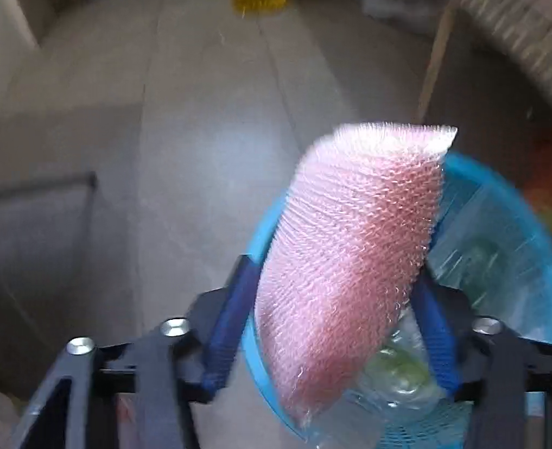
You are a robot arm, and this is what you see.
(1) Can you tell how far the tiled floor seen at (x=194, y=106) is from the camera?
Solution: 62.5 cm
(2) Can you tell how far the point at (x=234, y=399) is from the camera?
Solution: 39.1 cm
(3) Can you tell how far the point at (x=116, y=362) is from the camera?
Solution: 7.5 cm
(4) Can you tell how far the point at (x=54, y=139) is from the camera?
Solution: 63.8 cm
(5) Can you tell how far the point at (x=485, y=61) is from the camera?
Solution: 59.8 cm
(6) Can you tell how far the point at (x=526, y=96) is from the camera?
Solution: 53.9 cm
